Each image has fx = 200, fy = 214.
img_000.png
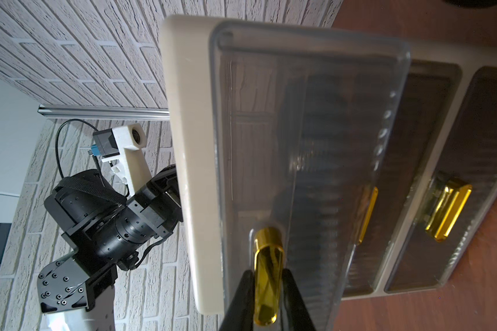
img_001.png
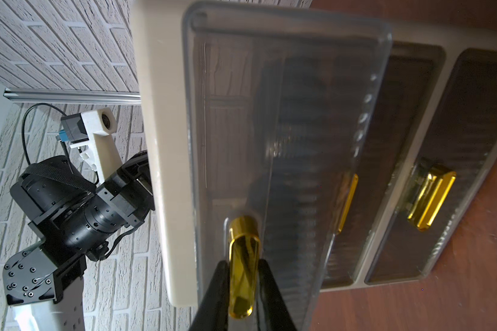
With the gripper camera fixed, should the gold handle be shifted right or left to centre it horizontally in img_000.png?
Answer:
Left
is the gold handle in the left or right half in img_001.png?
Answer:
Right
